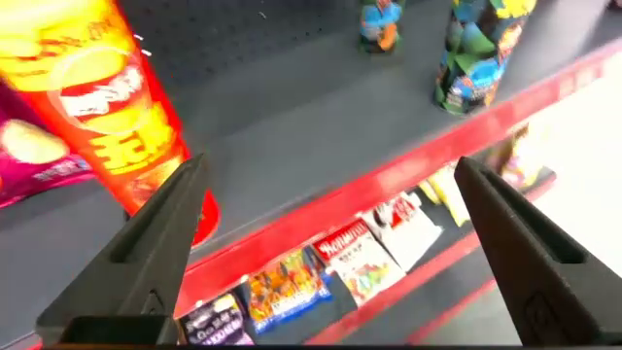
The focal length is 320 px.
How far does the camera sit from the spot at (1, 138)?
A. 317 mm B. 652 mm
A
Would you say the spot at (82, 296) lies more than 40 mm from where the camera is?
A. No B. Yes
B
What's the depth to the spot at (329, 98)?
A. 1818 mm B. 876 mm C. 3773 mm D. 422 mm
D
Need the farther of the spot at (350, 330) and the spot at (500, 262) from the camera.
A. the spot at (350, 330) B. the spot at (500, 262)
A
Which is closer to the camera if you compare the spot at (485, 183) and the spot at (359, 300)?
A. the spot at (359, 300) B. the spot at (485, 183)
B
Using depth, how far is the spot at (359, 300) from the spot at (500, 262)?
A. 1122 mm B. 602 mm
B
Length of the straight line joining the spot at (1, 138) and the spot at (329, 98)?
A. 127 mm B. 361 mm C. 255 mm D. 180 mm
B
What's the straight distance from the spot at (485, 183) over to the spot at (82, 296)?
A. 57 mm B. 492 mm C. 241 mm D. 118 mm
D
